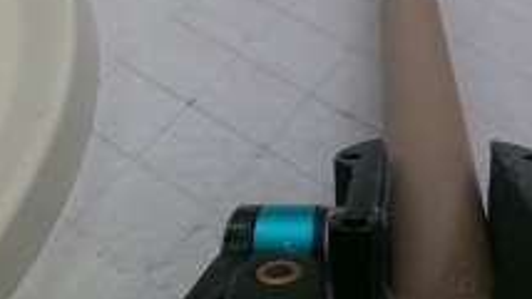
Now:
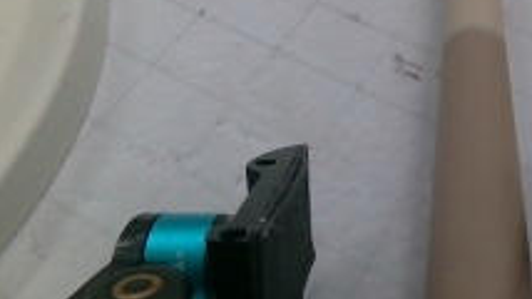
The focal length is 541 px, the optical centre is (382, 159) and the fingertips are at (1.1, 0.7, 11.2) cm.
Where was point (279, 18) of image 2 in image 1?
[271, 112]
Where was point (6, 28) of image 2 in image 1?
out of view
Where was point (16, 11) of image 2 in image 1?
out of view
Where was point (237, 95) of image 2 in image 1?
[217, 199]
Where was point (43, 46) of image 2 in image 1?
[19, 140]
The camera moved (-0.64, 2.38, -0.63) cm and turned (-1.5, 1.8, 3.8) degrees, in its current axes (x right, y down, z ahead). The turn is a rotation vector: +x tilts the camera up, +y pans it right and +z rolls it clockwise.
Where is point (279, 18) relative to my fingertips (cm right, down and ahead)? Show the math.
In image 1: (271, 112)
Lens distortion: small
Corrected for the turn = (271, 112) rotated by (1.5, -1.8, -3.8) degrees = (250, 105)
Disparity in y = 105 - 18 = 87 px
Pixels from centre = 105 - 159 = -54 px
Depth = (focal length * move down - pixels from centre * move ahead) / disparity = (541 * 2.38 - (-54) * (-0.63)) / 87 = (1287.58 - 34.02) / 87 = 1253.56 / 87 = 14.4 cm
Right of the camera = (x - centre x) * depth / focal length = (279 - 382) * 14.4 / 541 = -2.7 cm
Down from the camera = (y - centre y) * depth / focal length = (18 - 159) * 14.4 / 541 = -3.8 cm
Offset = (right, down, depth) - fingertips = (-2.7, -3.8, 14.4) - (1.1, 0.7, 11.2) = (-3.8, -4.5, 3.2) cm
Between the fingers? no
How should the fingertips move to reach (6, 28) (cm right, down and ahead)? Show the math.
In image 1: out of view, so can't triangulate
Depth ~ 12.0 cm
Right of the camera ~ -8.5 cm
Down from the camera ~ -2.9 cm
Offset = (right, down, depth) - fingertips = (-8.5, -2.9, 12.0) - (1.1, 0.7, 11.2) = (-9.6, -3.6, 0.8) cm
Between the fingers? no
